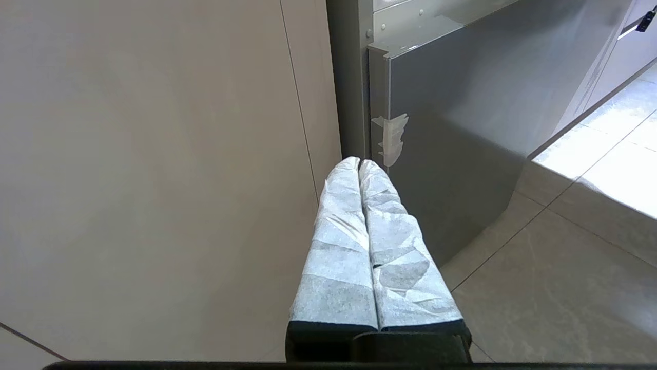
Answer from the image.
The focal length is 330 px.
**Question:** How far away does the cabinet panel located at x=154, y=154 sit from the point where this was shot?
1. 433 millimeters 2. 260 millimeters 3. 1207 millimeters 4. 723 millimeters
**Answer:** 1.

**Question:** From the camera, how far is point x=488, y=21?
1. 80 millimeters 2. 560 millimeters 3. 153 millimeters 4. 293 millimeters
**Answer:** 2.

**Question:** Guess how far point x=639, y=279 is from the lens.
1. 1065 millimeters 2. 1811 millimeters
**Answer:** 1.

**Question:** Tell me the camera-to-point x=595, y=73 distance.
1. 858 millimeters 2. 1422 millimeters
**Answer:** 2.

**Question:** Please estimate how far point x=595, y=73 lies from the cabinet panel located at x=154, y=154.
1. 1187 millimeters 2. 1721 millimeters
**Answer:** 2.

